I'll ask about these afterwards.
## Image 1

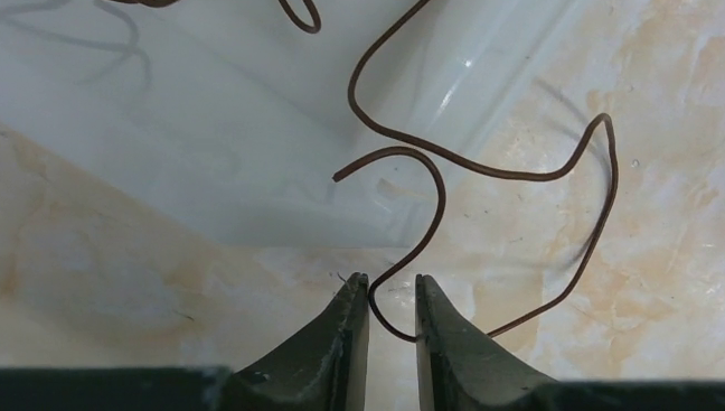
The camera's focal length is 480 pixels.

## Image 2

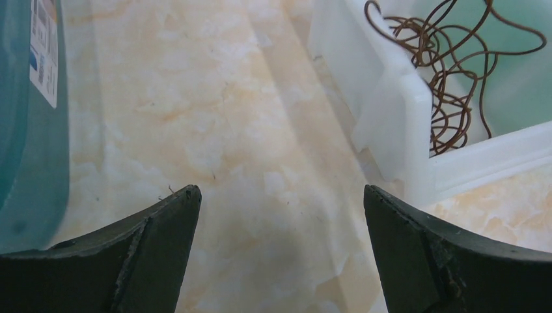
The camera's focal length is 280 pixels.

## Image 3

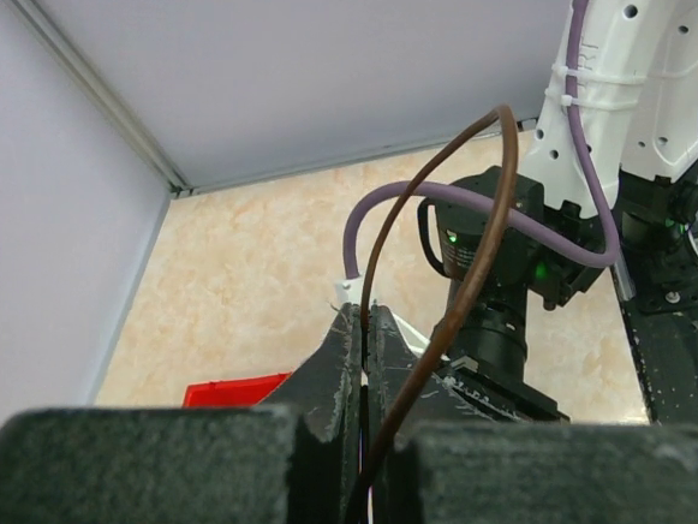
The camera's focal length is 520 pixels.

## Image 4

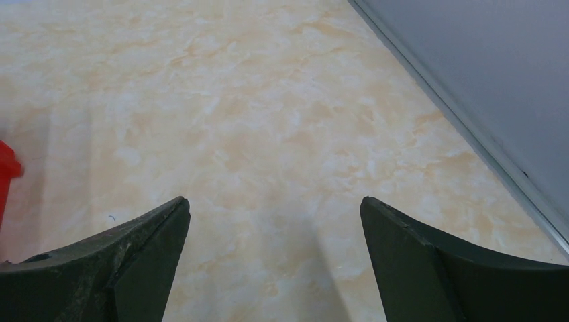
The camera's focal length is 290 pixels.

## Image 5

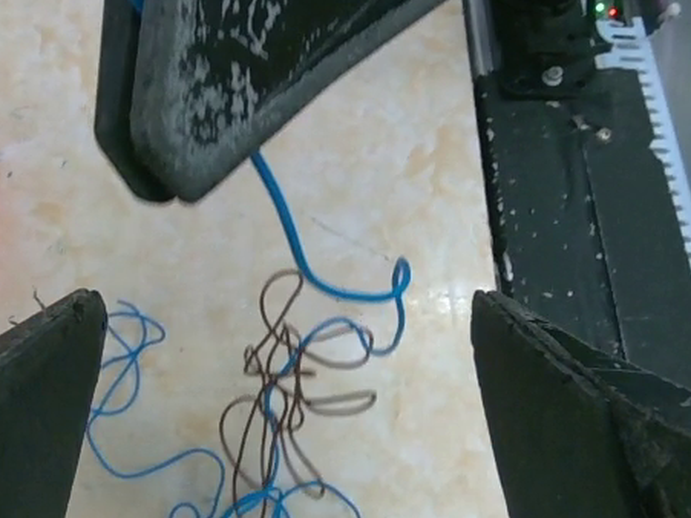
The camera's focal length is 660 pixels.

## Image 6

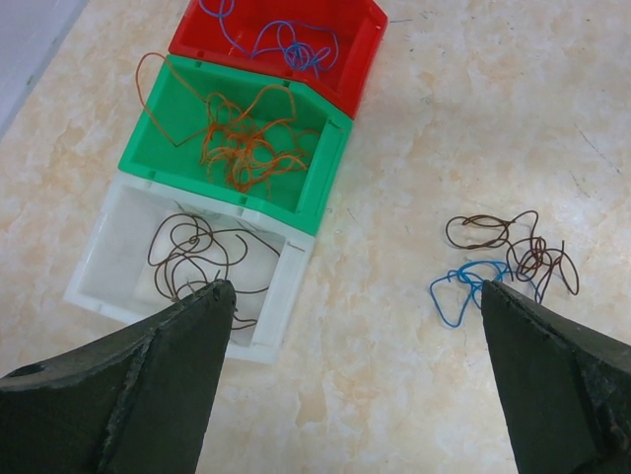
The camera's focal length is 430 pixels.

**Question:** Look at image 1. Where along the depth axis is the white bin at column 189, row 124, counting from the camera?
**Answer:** About 5.8in

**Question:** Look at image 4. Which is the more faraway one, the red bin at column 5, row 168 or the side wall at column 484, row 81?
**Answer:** The side wall

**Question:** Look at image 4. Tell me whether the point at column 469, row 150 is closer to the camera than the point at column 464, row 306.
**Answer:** No

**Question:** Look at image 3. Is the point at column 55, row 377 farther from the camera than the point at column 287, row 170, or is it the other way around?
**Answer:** The point at column 287, row 170

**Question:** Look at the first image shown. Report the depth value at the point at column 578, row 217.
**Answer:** About 6.2in

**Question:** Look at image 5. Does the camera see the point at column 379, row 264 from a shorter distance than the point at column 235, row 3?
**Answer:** No

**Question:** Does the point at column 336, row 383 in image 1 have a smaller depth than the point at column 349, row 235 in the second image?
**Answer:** Yes

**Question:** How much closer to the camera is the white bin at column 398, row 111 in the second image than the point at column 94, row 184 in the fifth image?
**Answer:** 10.5in

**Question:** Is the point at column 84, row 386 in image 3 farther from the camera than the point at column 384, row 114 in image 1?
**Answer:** Yes

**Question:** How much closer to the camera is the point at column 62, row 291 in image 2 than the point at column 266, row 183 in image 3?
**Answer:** 33.5in

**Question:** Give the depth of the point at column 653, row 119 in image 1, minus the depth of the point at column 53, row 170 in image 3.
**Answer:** -24.6in

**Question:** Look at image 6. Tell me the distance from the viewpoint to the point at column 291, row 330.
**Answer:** About 16.3in

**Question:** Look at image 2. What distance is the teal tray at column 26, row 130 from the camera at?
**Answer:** About 5.3in

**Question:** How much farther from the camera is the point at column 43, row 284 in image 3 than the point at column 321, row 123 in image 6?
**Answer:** 12.3in

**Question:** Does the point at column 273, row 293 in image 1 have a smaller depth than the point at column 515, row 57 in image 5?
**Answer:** Yes

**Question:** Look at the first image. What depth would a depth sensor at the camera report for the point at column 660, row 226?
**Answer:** About 6.2in

